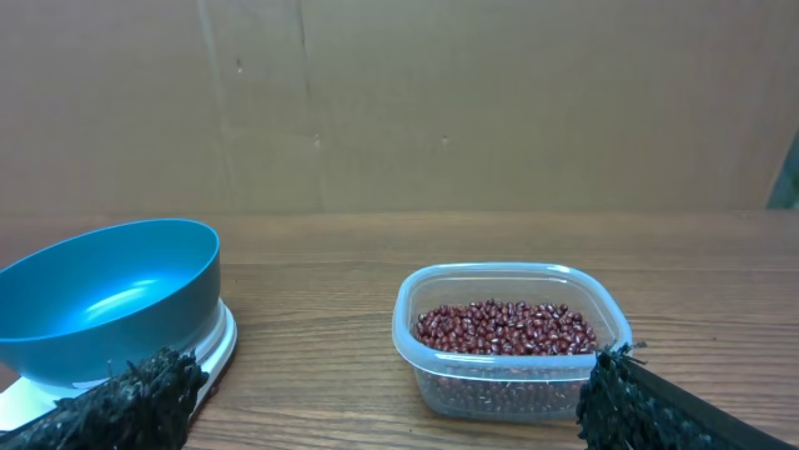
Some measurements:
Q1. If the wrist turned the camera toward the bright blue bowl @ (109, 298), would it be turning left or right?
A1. left

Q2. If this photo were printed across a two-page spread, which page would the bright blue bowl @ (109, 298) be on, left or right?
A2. left

